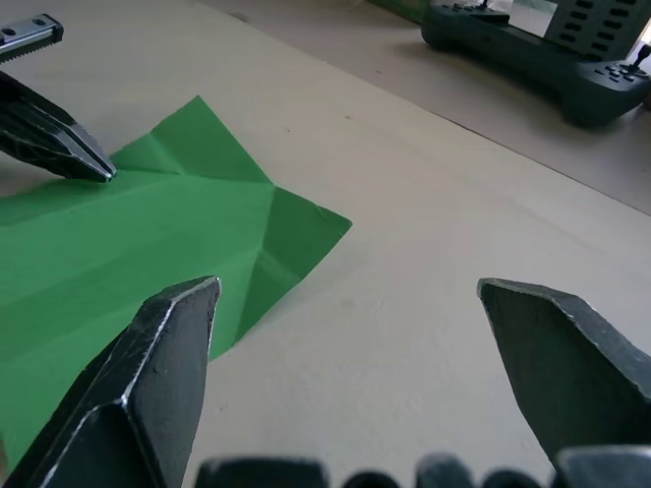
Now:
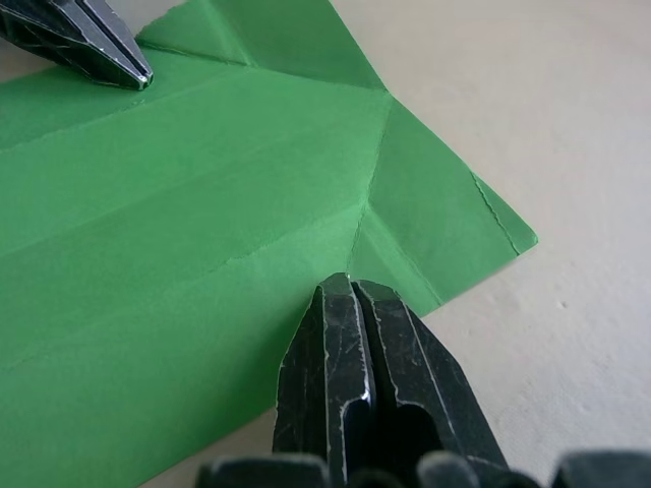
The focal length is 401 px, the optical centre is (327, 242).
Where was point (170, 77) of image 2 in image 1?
[126, 191]
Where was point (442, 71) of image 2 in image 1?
[310, 176]
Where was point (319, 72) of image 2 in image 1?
[228, 182]
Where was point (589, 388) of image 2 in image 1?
[395, 344]
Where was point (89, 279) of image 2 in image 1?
[78, 315]
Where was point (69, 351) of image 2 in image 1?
[68, 357]
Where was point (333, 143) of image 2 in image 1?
[238, 224]
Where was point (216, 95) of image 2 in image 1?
[159, 200]
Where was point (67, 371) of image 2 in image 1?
[67, 369]
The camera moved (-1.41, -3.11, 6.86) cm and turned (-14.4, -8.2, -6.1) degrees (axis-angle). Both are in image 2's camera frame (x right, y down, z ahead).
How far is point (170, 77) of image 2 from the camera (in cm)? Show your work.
Match in image 1: (126, 191)
Lens distortion: small
With the camera's turn undone = (126, 191) rotated by (14.4, 8.2, 6.1) degrees = (194, 70)
Disparity in x = 194 - 170 = 24 px
Pixels from centre = 194 - 327 = -133 px
Depth = (focal length * move right - pixels from centre * move ahead) / disparity = (401 * (-1.41) - (-133) * 6.86) / 24 = (-565.41 - (-912.38)) / 24 = 346.97 / 24 = 14.5 cm
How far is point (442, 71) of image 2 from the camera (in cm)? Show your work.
Match in image 1: (310, 176)
Lens distortion: small
With the camera's turn undone = (310, 176) rotated by (14.4, 8.2, 6.1) degrees = (382, 66)
Disparity in x = 382 - 442 = -60 px
Pixels from centre = 382 - 327 = 55 px
Depth = (focal length * move right - pixels from centre * move ahead) / disparity = (401 * (-1.41) - 55 * 6.86) / (-60) = (-565.41 - 377.3) / (-60) = -942.71 / (-60) = 15.7 cm
